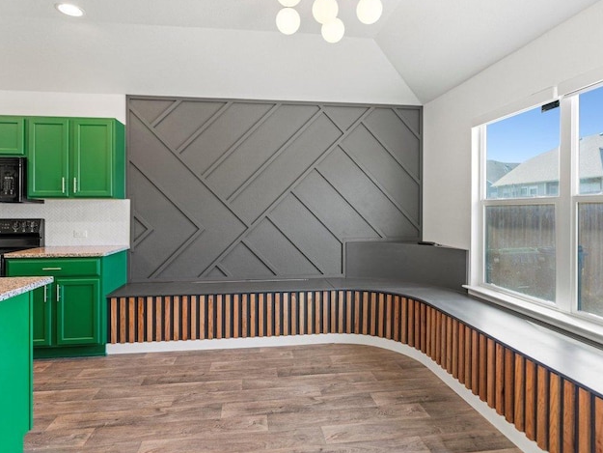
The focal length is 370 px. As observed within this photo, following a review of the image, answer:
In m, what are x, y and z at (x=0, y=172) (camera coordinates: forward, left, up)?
(3.43, 2.77, 0.50)

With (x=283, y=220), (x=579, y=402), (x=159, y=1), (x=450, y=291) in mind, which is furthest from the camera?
(x=283, y=220)

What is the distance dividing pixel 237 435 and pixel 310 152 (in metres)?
2.88

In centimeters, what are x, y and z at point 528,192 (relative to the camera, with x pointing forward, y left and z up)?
(276, -169, 25)

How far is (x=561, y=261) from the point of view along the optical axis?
2401 millimetres

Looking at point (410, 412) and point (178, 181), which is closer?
point (410, 412)

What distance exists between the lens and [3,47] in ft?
10.6

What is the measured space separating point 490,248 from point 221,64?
2.98 m

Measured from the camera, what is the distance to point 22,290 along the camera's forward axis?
170 centimetres

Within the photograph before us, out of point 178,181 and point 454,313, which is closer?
point 454,313

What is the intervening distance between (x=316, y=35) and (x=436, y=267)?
2.48 metres

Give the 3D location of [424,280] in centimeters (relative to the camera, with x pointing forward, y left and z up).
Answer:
(386, -127, -56)

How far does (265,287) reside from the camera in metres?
3.67

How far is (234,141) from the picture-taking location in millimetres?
4011

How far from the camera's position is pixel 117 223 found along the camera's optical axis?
3.86m

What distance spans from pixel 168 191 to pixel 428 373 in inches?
119

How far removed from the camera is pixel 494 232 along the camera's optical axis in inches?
124

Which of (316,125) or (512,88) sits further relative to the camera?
(316,125)

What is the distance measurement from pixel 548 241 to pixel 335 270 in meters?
2.15

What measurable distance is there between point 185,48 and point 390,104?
224 cm

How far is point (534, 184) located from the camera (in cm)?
270

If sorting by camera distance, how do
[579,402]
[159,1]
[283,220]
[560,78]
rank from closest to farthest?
[579,402]
[560,78]
[159,1]
[283,220]

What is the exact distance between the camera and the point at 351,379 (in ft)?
9.38
